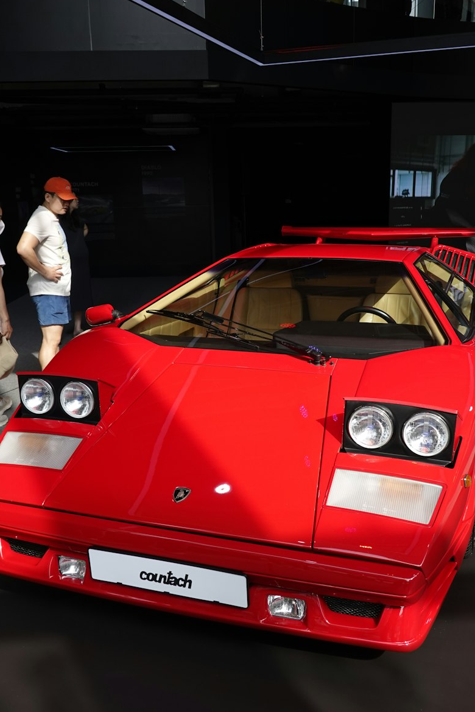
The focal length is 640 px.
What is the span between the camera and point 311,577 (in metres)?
1.73

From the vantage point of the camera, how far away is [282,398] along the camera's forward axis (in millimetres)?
2240

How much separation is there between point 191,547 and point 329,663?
57 centimetres

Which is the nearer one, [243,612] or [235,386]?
[243,612]

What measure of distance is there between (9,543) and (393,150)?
26.2 feet

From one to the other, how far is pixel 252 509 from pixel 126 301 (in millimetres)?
6987

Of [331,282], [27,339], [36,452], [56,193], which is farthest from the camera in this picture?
[27,339]

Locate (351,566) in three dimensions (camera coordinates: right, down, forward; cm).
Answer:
(30, 56, 171)

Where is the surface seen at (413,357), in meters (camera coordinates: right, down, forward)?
(0.67, 0.01, 2.42)

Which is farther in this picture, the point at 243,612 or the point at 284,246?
the point at 284,246

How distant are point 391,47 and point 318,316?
300cm

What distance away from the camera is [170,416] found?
222 cm

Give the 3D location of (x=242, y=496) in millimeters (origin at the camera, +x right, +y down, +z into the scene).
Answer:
(16, 416, 1896)

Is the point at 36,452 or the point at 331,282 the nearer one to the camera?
the point at 36,452

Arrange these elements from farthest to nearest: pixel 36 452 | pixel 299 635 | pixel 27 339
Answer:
pixel 27 339 > pixel 36 452 > pixel 299 635

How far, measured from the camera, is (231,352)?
2.54 m

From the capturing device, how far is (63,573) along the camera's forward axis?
2.04 meters

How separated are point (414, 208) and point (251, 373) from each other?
7.35 meters

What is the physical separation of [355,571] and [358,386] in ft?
2.40

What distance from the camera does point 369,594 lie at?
67.5 inches

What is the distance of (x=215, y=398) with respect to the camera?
89.3 inches

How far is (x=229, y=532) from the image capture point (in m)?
1.81

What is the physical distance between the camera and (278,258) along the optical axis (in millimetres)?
3171
